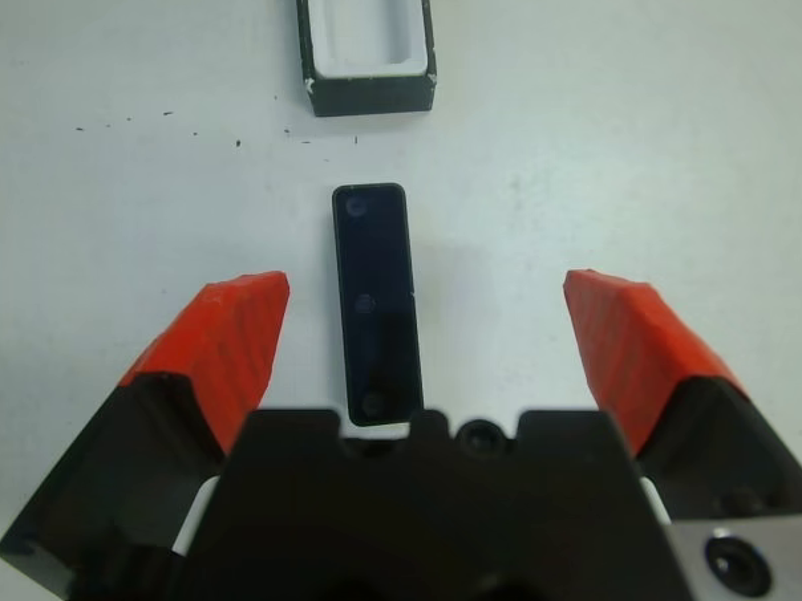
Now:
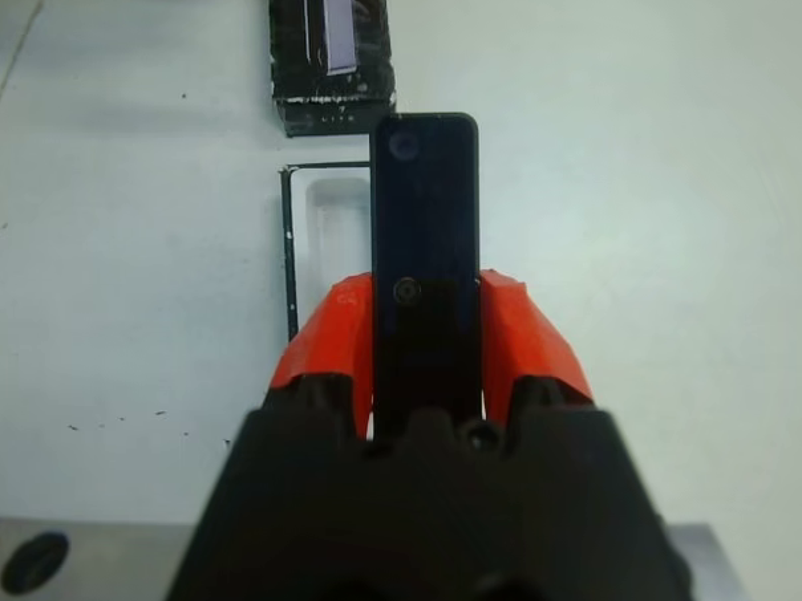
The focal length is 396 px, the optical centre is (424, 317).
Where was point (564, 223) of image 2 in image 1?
out of view
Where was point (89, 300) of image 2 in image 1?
[93, 6]
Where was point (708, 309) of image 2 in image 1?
[758, 28]
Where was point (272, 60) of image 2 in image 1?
out of view
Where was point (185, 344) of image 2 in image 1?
[191, 45]
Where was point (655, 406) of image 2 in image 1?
[699, 122]
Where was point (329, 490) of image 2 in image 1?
on the gripper
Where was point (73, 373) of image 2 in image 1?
[78, 77]
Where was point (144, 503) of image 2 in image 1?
[156, 203]
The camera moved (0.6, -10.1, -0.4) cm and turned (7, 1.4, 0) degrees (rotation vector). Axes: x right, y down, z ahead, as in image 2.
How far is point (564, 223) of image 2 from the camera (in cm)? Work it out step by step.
In image 1: out of view, so can't triangulate
Depth ≈ 19.0 cm
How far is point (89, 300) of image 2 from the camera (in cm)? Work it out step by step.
In image 1: (93, 6)
Lens distortion: too large to triangulate
Depth ≈ 17.0 cm
